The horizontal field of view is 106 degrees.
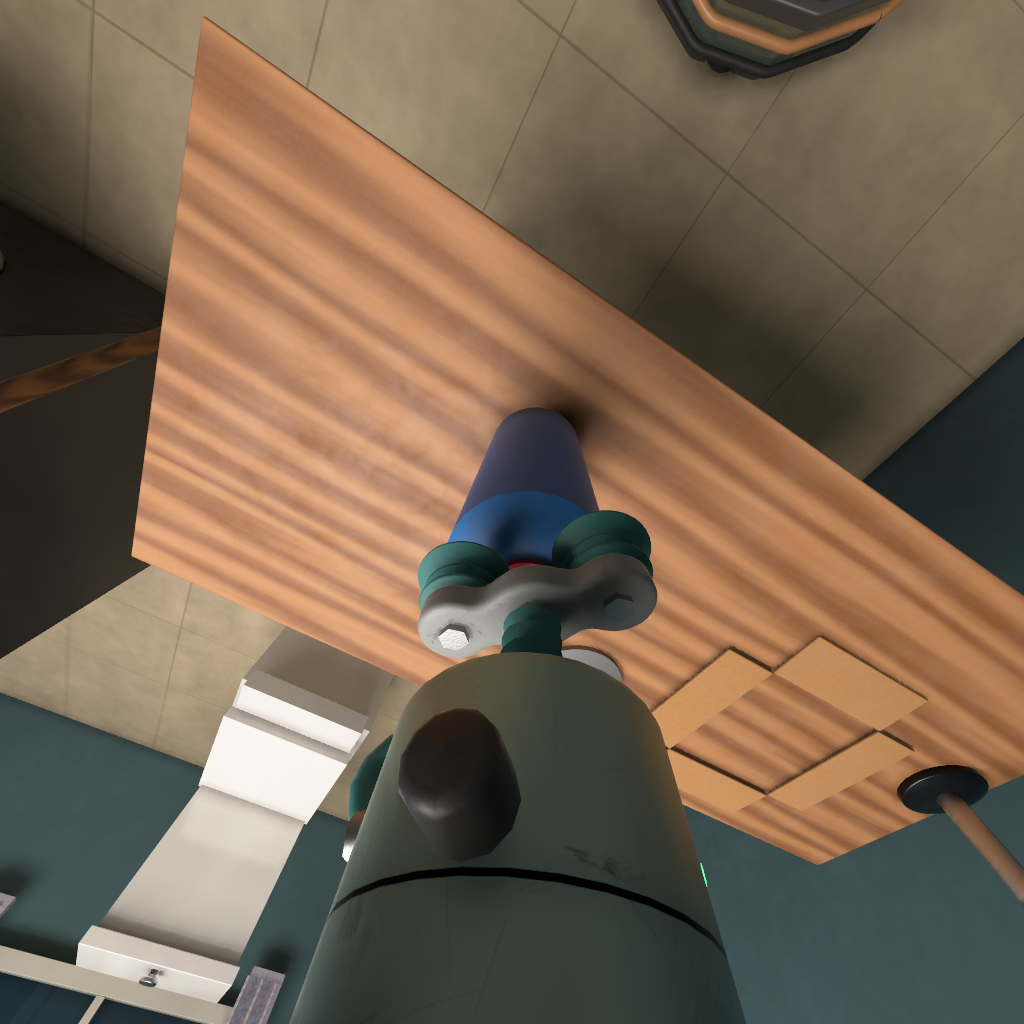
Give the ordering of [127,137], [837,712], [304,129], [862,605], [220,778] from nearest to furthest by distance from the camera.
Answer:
[304,129] → [862,605] → [837,712] → [127,137] → [220,778]

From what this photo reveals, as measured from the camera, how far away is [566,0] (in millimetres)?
768

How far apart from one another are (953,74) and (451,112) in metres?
1.031

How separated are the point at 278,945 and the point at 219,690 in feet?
4.002

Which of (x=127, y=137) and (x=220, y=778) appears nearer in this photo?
(x=127, y=137)

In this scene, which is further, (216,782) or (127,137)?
(216,782)

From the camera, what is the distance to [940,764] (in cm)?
45.4

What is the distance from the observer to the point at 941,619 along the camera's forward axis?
36.4 centimetres

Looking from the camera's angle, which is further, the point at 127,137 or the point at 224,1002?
the point at 224,1002

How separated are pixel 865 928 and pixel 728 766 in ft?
2.072

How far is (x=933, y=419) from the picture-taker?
105.8cm

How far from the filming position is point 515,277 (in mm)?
265

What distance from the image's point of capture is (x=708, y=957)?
4.0 cm

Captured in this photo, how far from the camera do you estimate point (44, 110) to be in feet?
2.968

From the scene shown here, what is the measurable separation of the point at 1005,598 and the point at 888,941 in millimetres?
789

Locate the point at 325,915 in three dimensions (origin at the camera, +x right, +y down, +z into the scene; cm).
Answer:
(-94.7, 204.9, 194.5)

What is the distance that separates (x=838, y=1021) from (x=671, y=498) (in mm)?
1083

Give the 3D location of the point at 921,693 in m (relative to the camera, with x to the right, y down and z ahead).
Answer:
(0.435, 0.193, 0.407)

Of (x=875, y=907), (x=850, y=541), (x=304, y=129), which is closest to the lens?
(x=304, y=129)

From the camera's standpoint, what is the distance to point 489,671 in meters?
0.062

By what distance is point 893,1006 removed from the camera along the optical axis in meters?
0.641

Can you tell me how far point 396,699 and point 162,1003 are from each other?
138.3 cm

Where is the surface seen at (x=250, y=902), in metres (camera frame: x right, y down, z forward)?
(-0.814, 1.215, 1.192)
